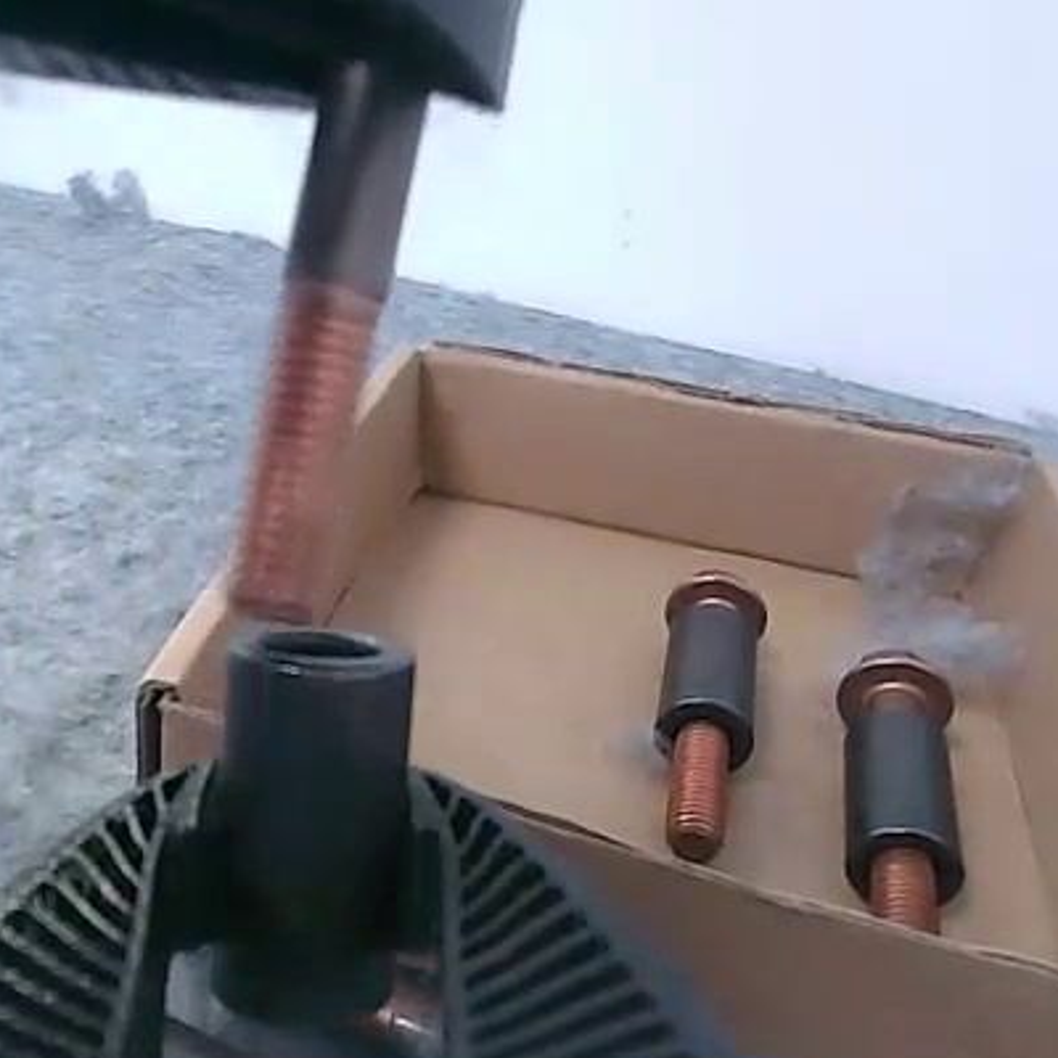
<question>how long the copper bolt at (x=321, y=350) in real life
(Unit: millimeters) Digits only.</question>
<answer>30</answer>
